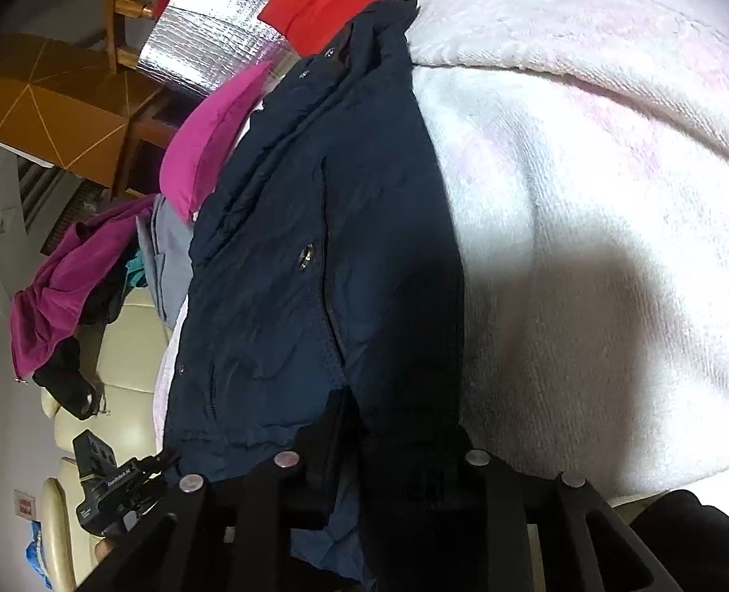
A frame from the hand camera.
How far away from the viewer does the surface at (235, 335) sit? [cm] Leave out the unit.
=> 21.3
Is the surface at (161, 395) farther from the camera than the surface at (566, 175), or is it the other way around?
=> surface at (161, 395)
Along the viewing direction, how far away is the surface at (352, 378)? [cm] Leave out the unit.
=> 11.8
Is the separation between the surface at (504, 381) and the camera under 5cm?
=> no
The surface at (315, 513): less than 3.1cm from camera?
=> no
